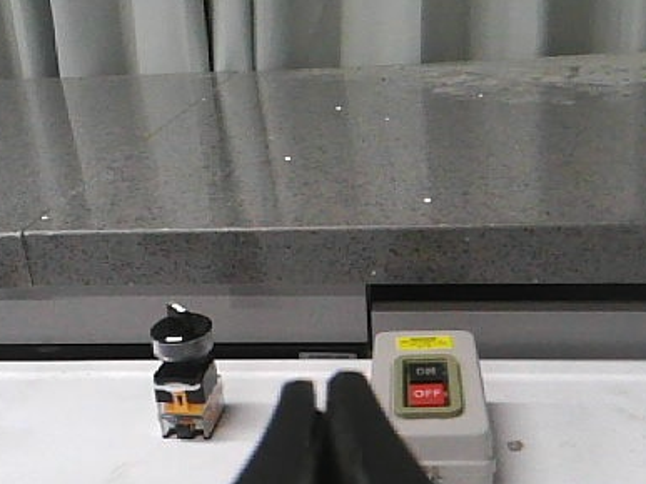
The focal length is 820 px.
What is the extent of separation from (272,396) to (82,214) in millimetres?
184

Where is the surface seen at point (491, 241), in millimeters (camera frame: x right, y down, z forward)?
(102, -1, 499)

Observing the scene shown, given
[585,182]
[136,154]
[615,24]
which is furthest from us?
[615,24]

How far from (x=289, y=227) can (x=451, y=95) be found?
43.0 cm

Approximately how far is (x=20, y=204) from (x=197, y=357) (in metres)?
0.22

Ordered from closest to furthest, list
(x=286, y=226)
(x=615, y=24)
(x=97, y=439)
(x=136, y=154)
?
(x=97, y=439) < (x=286, y=226) < (x=136, y=154) < (x=615, y=24)

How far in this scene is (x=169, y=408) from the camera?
47.0 centimetres

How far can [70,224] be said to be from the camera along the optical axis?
0.55 meters

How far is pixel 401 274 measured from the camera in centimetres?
51.5

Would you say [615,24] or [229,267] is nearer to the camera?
[229,267]

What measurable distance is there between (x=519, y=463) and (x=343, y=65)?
2.717ft

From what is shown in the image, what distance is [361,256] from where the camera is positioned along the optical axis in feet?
1.69

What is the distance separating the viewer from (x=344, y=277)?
522 millimetres

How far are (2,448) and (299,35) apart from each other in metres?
0.79

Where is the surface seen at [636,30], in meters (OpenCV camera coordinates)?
(0.408, -0.275, 1.070)

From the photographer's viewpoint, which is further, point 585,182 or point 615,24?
point 615,24

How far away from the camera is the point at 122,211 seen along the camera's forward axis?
56.9 cm

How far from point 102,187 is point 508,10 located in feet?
2.29

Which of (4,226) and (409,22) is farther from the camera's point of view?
(409,22)

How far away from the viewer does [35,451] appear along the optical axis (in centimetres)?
47.6

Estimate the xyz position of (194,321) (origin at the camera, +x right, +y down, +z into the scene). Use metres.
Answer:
(-0.073, 0.045, 0.470)

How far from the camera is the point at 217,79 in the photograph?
42.04 inches

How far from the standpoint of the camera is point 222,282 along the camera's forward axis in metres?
0.54
